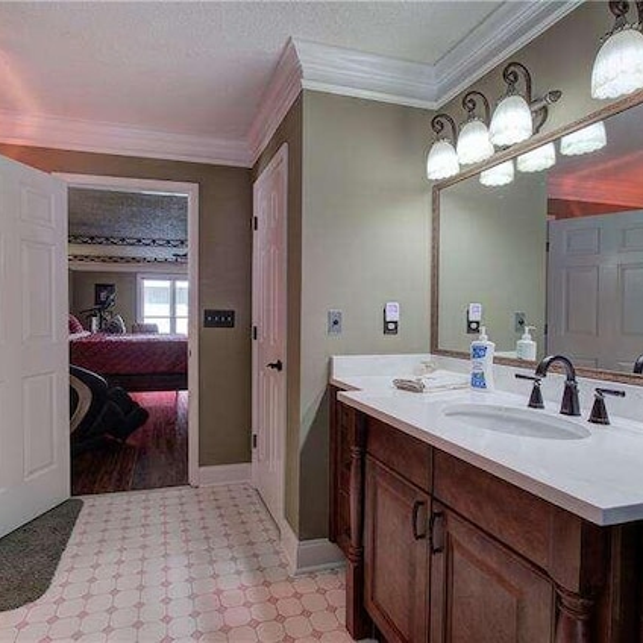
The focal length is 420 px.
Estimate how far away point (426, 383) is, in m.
1.666
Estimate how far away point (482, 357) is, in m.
1.646
